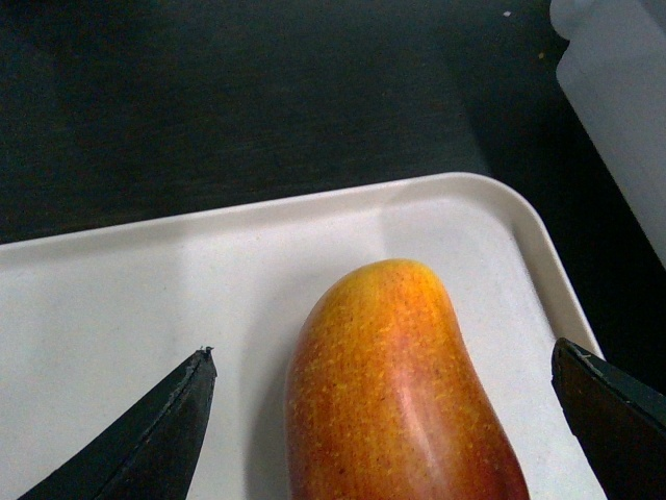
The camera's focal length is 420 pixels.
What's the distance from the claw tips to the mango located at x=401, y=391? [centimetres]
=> I'd put it at 1.0 centimetres.
